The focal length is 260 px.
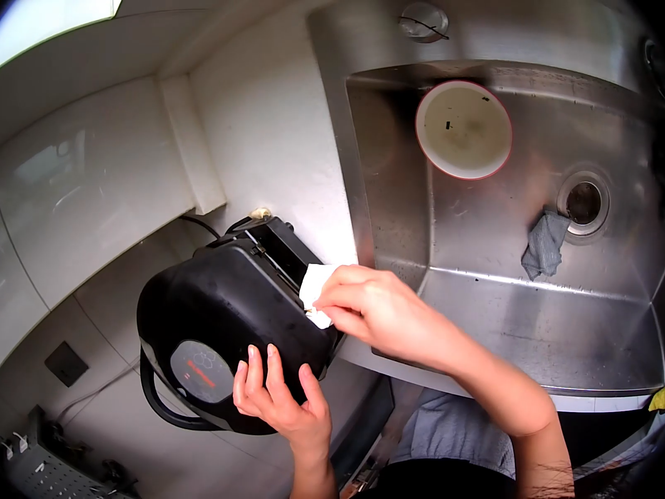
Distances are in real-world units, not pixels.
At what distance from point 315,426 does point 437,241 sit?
367 mm

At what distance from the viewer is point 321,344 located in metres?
0.266

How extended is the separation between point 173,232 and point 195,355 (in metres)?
0.314

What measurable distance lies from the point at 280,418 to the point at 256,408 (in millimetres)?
29

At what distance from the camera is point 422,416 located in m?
0.415

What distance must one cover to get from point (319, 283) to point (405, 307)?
10.6cm

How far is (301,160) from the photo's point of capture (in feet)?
0.858

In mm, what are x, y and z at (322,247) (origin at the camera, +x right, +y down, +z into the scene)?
(-12, -3, 319)

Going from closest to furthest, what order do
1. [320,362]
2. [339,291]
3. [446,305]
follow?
1. [339,291]
2. [320,362]
3. [446,305]

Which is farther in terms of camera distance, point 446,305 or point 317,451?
point 446,305

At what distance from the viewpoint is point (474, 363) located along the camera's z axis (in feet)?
0.631

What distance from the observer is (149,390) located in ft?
1.117

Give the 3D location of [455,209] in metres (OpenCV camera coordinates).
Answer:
(0.211, -0.068, 0.397)

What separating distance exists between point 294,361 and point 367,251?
0.486ft

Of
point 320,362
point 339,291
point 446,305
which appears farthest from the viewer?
point 446,305

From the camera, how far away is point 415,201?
37.5 cm

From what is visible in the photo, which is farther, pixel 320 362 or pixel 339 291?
pixel 320 362

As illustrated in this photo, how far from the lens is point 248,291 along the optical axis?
0.262 meters

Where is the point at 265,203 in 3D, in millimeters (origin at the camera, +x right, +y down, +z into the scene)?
(-90, -61, 330)

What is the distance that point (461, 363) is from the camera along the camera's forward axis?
0.194 m

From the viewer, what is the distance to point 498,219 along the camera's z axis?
36.7cm

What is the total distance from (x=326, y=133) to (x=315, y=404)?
0.946 feet
